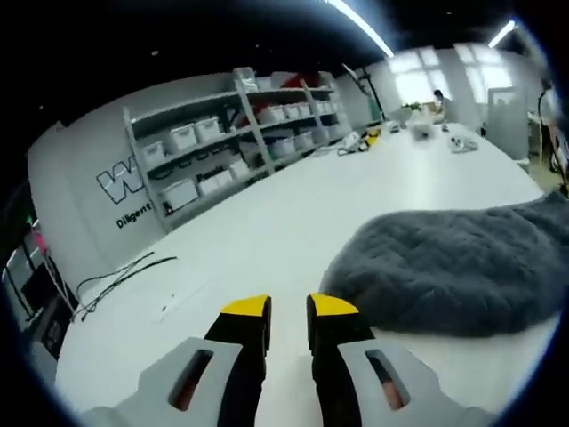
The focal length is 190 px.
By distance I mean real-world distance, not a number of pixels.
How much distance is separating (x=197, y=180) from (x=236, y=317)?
8.777 feet

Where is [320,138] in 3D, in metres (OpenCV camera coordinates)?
(0.643, -1.485, 3.495)

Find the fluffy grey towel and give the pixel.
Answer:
[453,267]

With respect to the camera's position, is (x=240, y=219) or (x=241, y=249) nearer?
(x=241, y=249)

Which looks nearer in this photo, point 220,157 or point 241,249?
point 241,249

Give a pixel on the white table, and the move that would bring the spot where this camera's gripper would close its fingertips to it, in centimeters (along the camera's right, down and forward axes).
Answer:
(267, 222), offset (-4.6, -2.9, 31.5)

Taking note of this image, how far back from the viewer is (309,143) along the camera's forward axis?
10.718 feet

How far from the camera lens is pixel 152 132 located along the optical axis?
71.66 inches

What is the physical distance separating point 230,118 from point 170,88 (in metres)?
1.153

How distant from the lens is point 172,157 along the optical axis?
5.194ft

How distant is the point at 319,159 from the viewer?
1.056m

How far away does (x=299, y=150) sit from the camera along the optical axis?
2.976 meters

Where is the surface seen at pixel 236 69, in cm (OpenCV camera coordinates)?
(-73.7, -207.3, 207.3)

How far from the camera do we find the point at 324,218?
0.355m

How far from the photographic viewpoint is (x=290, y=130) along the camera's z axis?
366.1 centimetres

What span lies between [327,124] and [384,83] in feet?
7.978

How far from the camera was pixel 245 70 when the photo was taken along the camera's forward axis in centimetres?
216.1

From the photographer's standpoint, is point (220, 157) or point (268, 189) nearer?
point (268, 189)

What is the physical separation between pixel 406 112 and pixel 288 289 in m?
2.933
